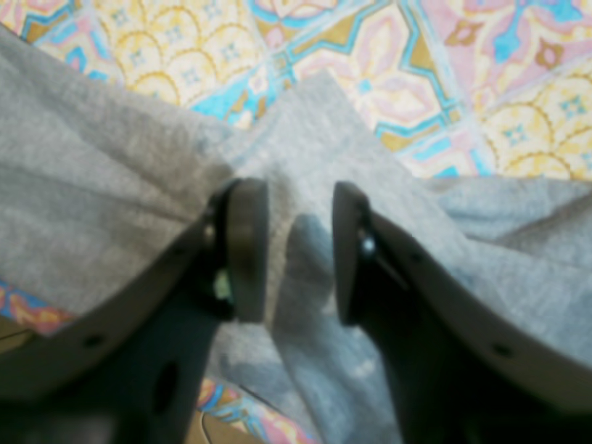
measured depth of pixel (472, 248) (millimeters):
155
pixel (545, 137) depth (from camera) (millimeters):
175
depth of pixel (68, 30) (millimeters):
212
